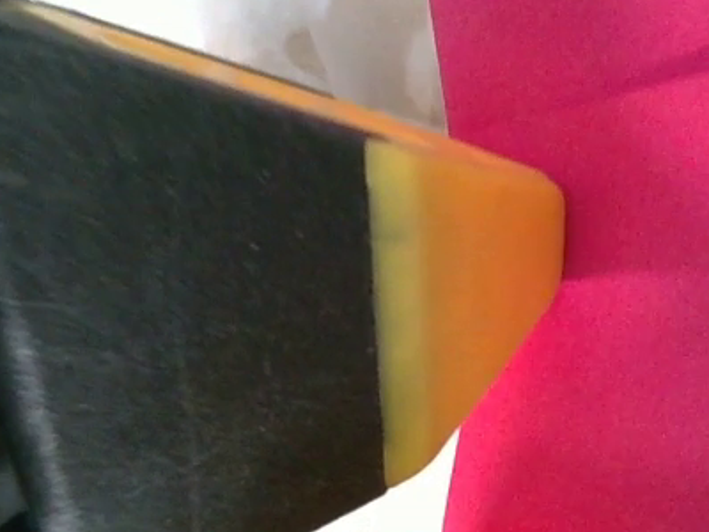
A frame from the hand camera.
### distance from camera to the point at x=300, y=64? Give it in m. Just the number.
0.135

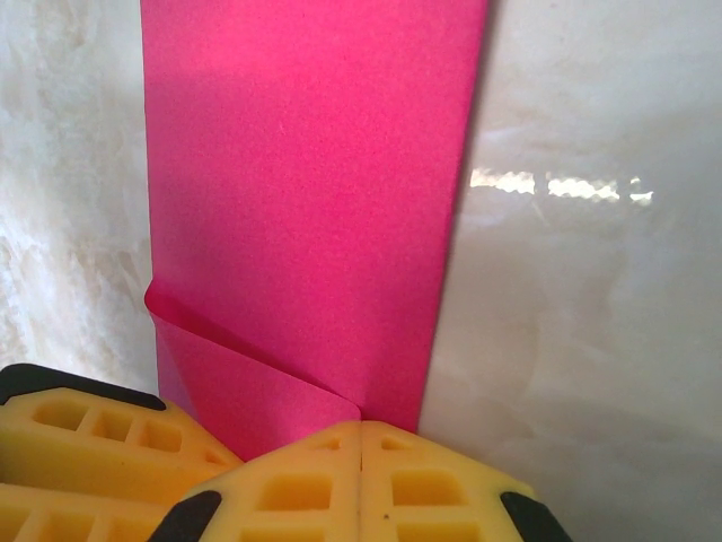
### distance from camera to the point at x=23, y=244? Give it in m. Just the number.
0.202

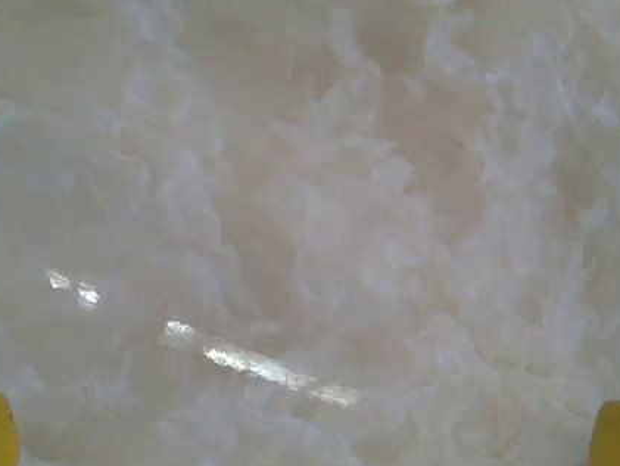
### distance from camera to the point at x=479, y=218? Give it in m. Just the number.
0.273

